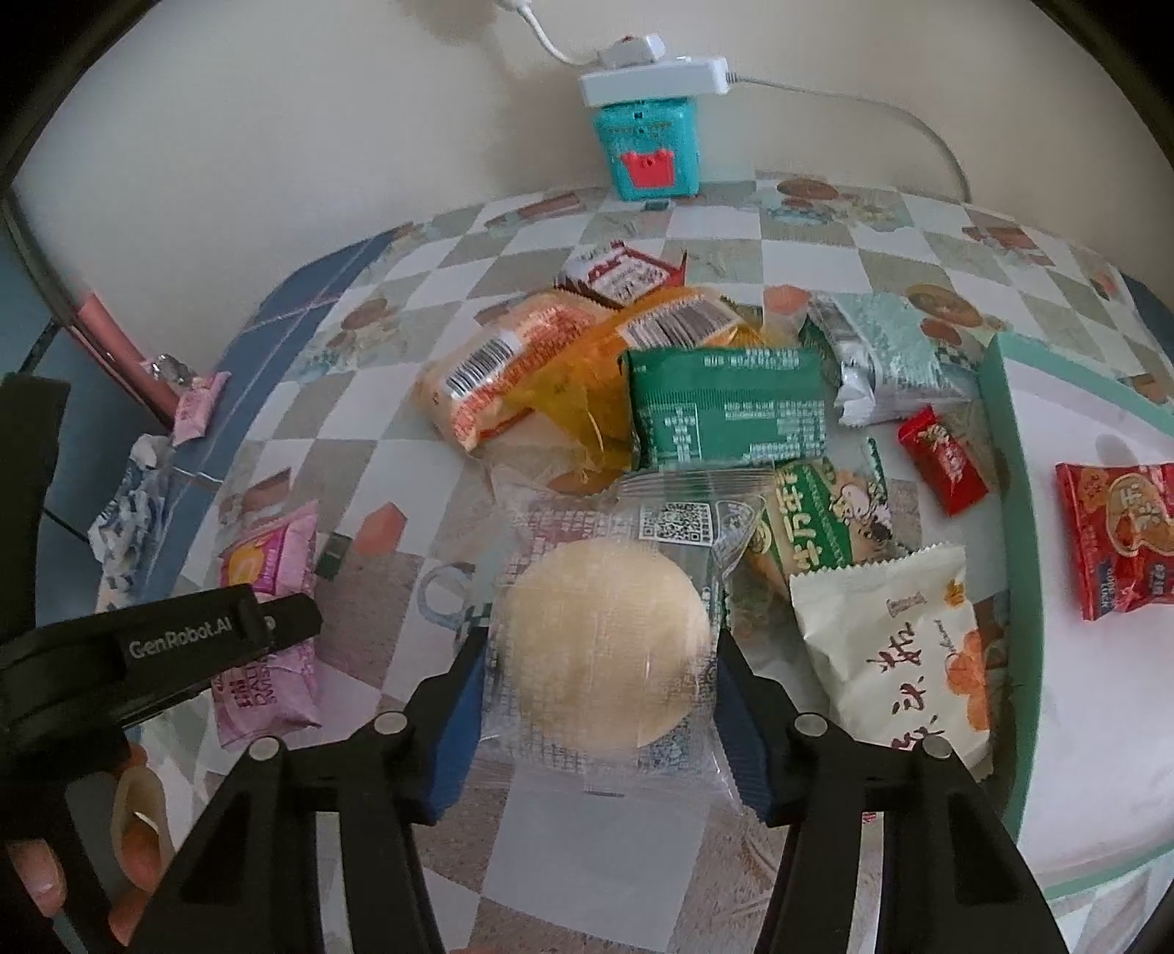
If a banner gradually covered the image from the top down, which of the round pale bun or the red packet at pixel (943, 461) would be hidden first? the red packet
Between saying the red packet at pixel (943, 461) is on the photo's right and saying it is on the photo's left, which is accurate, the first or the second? the first
